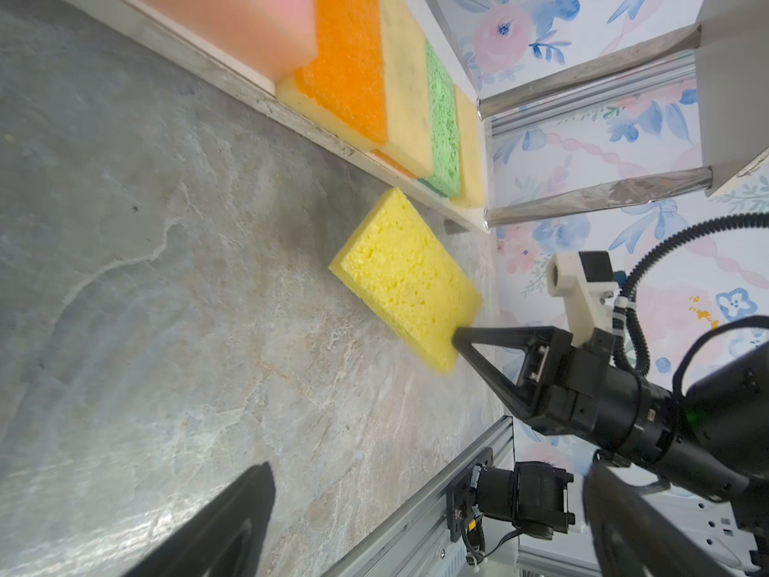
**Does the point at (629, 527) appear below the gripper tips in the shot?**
yes

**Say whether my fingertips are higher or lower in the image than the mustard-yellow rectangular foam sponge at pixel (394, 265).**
lower

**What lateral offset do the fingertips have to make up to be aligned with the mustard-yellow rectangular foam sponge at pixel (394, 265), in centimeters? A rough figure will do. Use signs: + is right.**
-2

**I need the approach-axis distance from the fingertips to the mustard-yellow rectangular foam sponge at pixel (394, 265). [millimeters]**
147

